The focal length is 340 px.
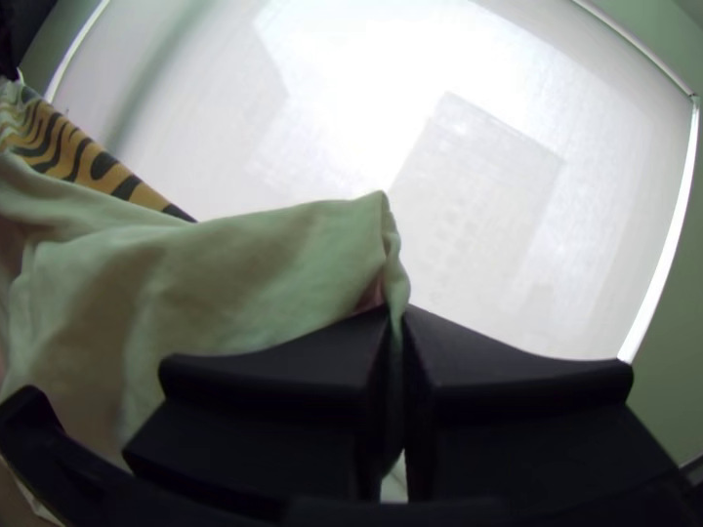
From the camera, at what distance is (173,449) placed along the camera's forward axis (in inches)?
1.34

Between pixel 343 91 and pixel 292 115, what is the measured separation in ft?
0.375

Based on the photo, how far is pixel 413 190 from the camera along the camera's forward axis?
24.20 inches

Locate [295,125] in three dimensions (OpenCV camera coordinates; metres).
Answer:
(-0.119, -0.273, 0.629)

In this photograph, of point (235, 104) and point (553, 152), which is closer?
point (553, 152)

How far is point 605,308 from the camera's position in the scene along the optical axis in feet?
1.950

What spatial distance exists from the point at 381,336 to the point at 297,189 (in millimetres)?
598

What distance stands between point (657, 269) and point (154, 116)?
1294 mm

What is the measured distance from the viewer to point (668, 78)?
49.7 centimetres

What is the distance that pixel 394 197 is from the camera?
0.620 meters

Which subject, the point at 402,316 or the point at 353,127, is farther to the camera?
the point at 353,127

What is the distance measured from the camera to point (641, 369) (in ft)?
1.810

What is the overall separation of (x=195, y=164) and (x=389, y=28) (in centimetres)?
51.2

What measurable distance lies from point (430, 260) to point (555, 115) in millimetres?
414

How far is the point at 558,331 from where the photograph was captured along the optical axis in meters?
0.610

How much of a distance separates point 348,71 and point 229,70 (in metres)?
0.279

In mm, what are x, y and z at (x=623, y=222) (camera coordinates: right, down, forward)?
(605, -76, 568)

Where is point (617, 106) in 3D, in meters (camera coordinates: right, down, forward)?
(0.617, -0.356, 0.536)

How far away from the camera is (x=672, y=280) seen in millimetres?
526

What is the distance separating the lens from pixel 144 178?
2.210 ft
